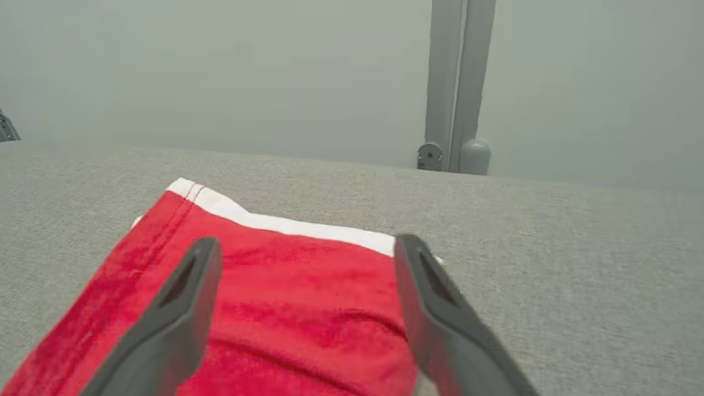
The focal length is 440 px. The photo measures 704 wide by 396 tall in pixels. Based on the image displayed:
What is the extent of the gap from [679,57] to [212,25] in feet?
1.86

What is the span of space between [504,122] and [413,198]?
32.7cm

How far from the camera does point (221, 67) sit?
0.65 metres

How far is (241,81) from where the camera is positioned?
661 mm

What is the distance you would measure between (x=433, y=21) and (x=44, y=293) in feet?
1.66

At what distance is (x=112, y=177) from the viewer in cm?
39.5

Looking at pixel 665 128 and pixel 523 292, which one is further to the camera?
pixel 665 128

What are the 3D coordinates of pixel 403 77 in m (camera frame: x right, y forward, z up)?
(0.066, 0.606, 0.162)

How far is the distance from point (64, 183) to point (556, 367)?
1.399 ft

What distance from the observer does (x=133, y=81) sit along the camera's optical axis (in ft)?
2.29

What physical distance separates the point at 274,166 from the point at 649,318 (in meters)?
0.28

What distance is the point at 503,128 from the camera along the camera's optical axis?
610 mm

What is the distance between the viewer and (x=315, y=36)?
0.60 metres

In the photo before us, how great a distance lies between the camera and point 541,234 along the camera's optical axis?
0.29 metres

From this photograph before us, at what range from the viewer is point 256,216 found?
1.042ft

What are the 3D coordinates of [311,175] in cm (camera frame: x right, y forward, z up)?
(-3.5, 36.9, 1.9)

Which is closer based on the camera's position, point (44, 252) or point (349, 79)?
point (44, 252)

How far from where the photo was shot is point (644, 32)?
1.629 ft

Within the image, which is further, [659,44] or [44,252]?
[659,44]

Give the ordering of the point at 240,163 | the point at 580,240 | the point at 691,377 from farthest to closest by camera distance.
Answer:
the point at 240,163, the point at 580,240, the point at 691,377

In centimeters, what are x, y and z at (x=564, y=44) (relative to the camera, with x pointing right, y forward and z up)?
(23.7, 52.8, 17.2)

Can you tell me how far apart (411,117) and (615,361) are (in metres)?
0.47

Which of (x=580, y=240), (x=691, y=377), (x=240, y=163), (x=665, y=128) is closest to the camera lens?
(x=691, y=377)
